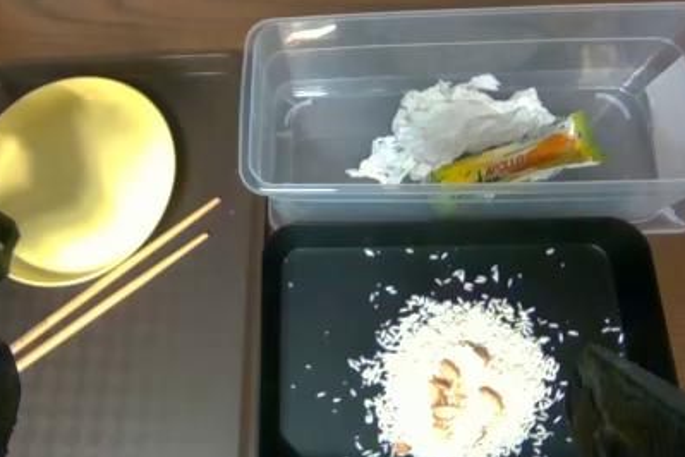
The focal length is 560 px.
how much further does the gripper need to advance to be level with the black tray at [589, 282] 27 cm ahead.
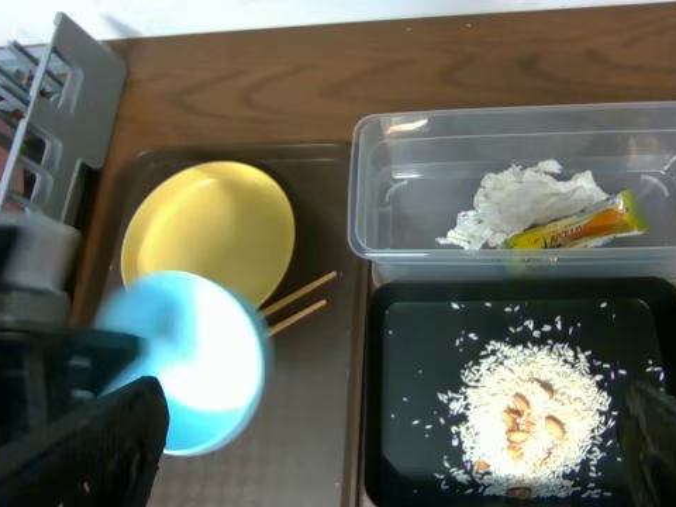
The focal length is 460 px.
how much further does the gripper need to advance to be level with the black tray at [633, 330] 27 cm ahead.
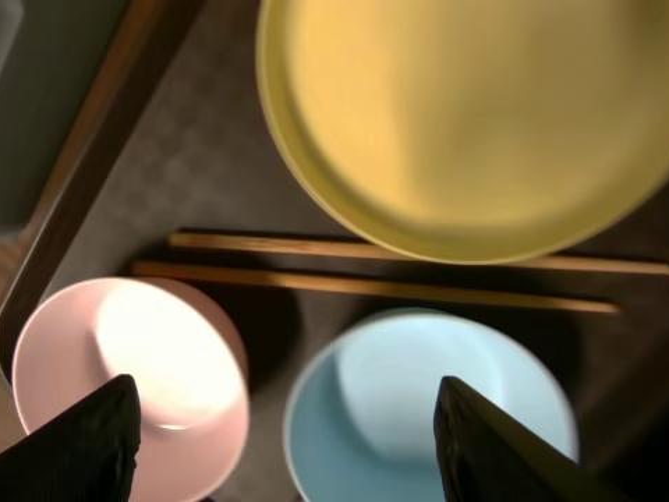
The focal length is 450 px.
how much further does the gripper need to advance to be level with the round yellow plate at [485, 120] 14 cm ahead.
